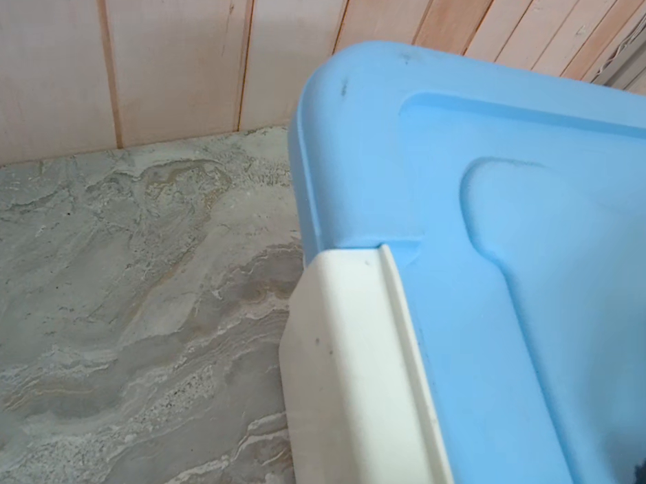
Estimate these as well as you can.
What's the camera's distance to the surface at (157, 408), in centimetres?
It's 25.2 cm away.
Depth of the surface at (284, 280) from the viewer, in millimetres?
Depth: 310 mm.
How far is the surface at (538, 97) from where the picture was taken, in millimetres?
I'd say 167 mm.
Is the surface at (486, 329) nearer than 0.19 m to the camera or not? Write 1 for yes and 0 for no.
1
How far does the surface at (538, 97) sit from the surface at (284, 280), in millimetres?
They're about 191 mm apart.
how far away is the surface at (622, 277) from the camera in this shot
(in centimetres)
Roughly 14.5 cm from the viewpoint.
